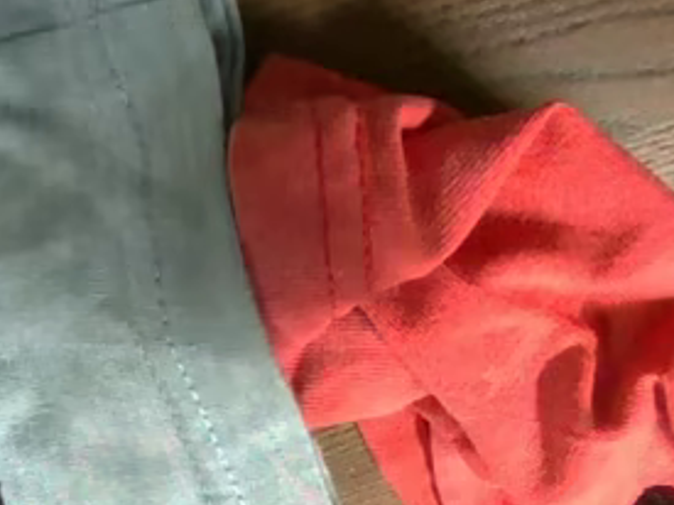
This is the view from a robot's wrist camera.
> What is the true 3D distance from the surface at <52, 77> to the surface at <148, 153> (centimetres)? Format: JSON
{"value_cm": 2.0}
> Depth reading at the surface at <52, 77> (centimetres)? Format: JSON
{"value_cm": 12.9}
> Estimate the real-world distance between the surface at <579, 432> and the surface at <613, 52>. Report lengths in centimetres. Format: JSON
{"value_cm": 6.7}
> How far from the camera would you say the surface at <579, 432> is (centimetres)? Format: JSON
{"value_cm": 13.5}
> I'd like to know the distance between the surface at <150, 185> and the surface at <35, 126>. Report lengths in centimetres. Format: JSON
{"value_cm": 2.2}
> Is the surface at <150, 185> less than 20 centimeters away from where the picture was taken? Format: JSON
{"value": true}
